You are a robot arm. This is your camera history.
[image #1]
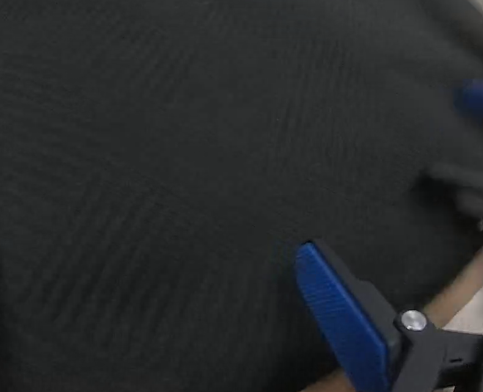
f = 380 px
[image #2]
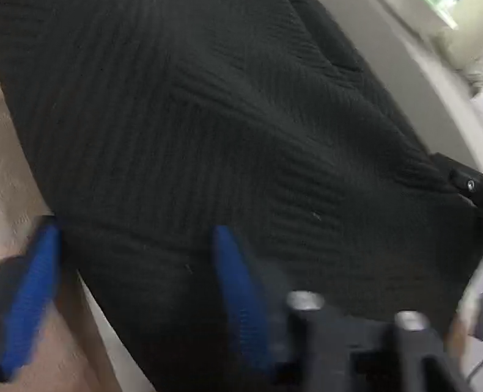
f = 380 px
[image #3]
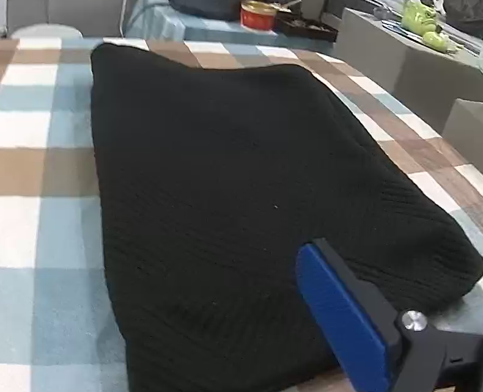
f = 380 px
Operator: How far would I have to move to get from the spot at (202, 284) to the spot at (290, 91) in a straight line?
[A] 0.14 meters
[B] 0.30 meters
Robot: B
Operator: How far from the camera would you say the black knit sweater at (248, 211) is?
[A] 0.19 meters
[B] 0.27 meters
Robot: B
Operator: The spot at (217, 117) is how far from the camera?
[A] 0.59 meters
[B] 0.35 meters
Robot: B
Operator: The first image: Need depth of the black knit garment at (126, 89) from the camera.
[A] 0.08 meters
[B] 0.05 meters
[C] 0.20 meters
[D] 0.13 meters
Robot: D
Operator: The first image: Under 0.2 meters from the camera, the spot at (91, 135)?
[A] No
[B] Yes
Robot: B
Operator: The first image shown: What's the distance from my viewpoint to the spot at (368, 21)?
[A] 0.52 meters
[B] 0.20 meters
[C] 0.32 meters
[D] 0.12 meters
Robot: B
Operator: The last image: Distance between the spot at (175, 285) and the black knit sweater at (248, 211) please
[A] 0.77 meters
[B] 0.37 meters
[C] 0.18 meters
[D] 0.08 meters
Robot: D
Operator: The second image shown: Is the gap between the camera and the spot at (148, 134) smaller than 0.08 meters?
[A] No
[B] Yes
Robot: A
